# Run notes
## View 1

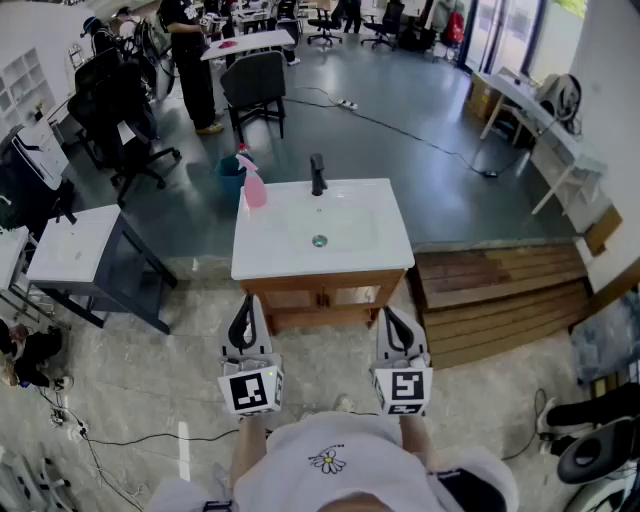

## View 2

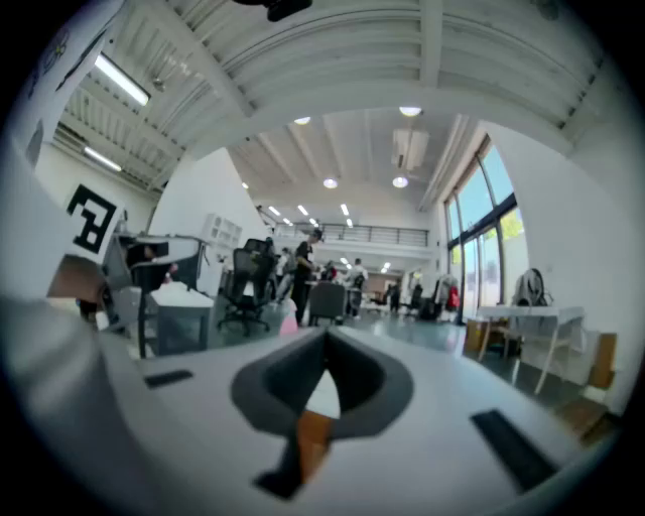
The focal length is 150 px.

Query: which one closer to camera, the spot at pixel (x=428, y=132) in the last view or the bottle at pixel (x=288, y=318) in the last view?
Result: Should be the bottle at pixel (x=288, y=318) in the last view.
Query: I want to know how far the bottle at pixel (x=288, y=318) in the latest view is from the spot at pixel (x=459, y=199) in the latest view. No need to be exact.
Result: Looks like 599cm.
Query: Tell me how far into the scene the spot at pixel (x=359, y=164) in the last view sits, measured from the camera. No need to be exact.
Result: 612cm from the camera.
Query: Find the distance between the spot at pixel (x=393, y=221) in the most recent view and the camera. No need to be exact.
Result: Somewhere near 637cm.
